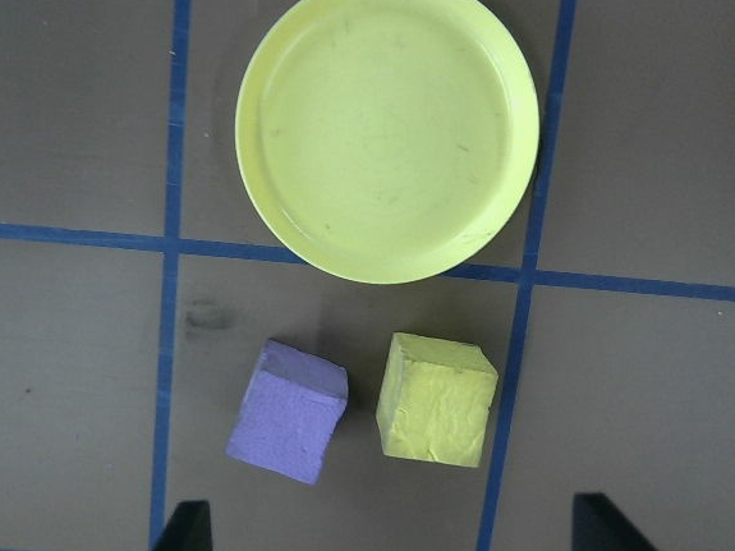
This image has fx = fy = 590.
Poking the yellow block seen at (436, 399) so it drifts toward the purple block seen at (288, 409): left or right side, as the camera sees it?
right
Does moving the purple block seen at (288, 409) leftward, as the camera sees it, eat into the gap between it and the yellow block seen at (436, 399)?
no
